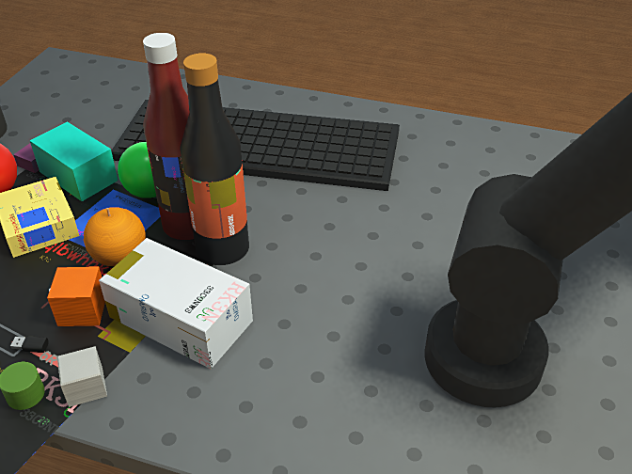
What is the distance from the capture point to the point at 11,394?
25.26 inches

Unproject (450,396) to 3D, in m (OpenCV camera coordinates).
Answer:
(0.122, 0.146, 0.669)

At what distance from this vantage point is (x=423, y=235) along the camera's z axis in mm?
831

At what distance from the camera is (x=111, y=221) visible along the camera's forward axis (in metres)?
0.760

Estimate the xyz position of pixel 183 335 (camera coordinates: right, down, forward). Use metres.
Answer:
(-0.123, 0.092, 0.679)

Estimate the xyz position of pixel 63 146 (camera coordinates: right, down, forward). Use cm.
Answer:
(-30.6, -11.0, 87.9)

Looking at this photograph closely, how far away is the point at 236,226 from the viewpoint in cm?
76.8

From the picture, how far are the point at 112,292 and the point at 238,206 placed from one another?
0.505ft

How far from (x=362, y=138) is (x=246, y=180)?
0.161 m

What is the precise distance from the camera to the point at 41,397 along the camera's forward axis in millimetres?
666

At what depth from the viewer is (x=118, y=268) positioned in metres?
0.714

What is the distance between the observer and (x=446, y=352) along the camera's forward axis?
66.3 cm

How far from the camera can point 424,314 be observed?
743 mm

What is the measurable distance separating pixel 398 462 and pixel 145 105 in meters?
0.620

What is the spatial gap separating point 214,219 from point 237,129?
0.799ft

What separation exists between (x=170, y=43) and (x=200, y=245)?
0.216 m

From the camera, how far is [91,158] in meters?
0.860

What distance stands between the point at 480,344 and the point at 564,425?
4.15 inches
